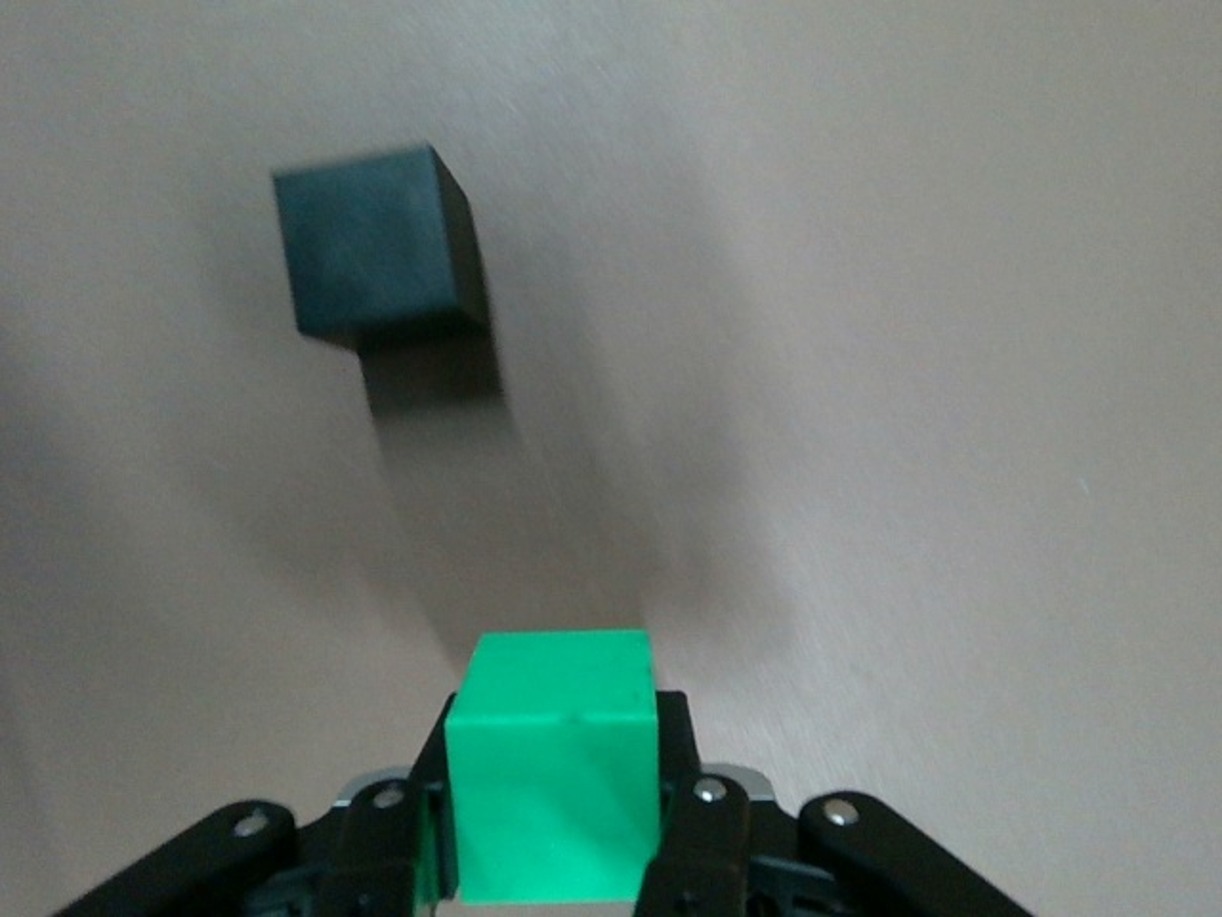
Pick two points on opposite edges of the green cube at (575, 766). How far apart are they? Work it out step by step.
Real size ≈ 3.3 cm
Edge pixels: (448, 770), (658, 764)
Size in the image = √((658 - 448)² + (770 - 764)²) = 210 px
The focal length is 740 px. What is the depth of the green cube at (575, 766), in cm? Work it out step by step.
Depth = focal length × real size / size in the image = 740 × 3.3 / 210 = 11.6 cm
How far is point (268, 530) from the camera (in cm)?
18.6
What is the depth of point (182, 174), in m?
0.186
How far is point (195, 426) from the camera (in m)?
0.186
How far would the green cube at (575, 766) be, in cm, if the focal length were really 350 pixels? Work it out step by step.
Depth = focal length × real size / size in the image = 350 × 3.3 / 210 = 5.5 cm
